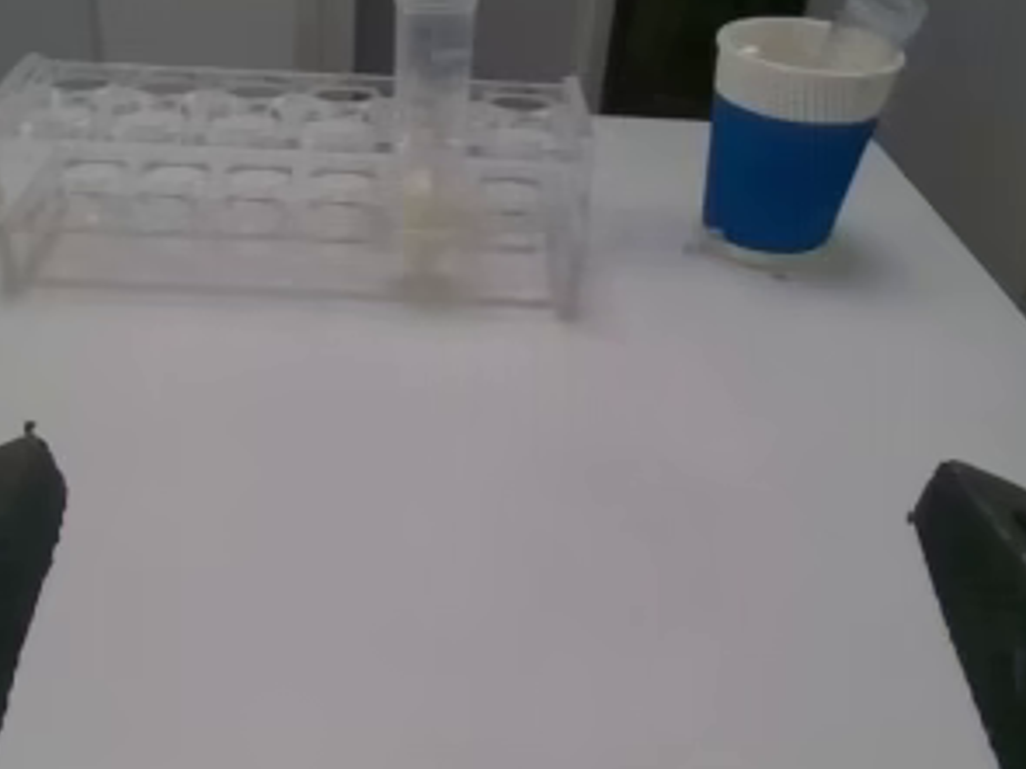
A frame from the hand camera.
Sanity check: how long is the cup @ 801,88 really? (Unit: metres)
Roughly 0.104 m.
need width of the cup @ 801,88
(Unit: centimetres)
6.4 cm wide.
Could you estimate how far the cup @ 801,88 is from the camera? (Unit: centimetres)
The depth is 45.5 cm.
